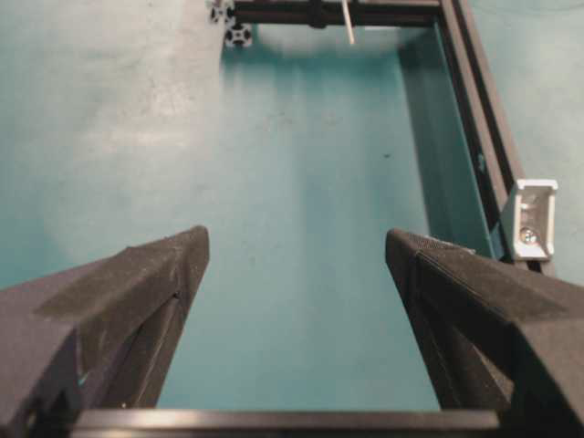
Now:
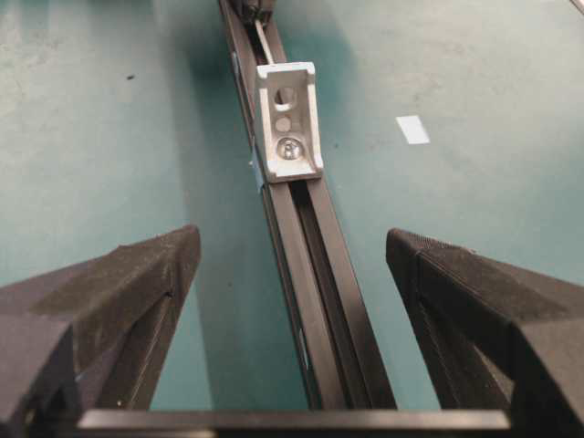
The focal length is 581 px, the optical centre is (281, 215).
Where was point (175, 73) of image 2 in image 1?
[420, 155]
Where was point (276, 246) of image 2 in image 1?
hidden
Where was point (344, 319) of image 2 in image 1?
hidden
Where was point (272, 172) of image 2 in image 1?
[517, 253]
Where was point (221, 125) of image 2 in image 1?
[456, 201]
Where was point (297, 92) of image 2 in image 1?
[540, 198]
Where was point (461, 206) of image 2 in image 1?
out of view
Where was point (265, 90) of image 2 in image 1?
[519, 197]
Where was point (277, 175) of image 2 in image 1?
[520, 255]
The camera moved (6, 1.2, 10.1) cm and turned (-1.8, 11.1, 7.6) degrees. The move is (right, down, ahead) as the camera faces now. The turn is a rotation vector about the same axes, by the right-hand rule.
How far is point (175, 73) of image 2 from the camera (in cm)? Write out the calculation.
In image 1: (420, 155)
Lens distortion: small
Without the rotation = (420, 155) rotated by (1.8, -11.1, -7.6) degrees = (295, 128)
Disparity in x = 295 - 175 = 120 px
Pixels from centre = 295 - 281 = 14 px
Depth = (focal length * move right - pixels from centre * move ahead) / disparity = (581 * 6 - 14 * 10.1) / 120 = (3486 - 141.4) / 120 = 3344.6 / 120 = 27.9 cm
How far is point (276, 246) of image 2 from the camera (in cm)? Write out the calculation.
In image 1: hidden, so can't triangulate
Depth ≈ 18.7 cm
